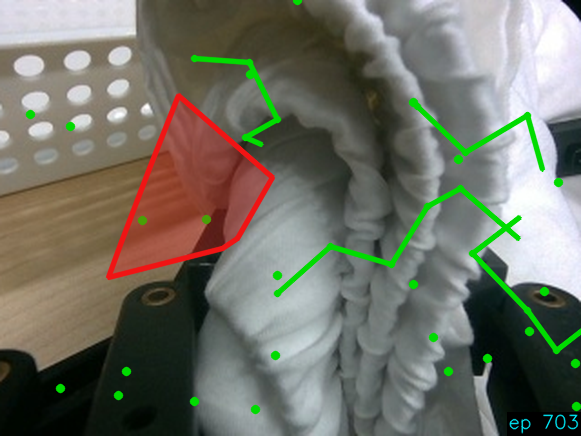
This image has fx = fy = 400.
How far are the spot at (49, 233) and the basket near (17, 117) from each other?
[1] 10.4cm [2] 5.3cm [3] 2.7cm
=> [2]
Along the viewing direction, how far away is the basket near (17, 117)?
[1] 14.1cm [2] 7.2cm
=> [1]
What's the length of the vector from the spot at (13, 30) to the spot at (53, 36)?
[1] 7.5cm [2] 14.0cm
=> [2]
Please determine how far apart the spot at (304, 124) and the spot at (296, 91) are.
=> 0.6cm
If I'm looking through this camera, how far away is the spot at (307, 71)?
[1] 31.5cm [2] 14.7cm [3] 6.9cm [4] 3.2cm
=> [3]
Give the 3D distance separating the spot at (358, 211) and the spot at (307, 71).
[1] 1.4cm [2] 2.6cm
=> [2]
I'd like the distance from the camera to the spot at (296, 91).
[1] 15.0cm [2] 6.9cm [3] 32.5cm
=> [2]
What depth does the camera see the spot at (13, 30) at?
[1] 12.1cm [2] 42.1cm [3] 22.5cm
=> [3]
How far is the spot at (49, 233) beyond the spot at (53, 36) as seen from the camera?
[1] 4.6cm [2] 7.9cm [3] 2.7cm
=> [1]
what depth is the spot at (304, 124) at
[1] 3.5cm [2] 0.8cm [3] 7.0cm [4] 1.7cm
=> [3]
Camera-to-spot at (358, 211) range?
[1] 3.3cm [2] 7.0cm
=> [2]
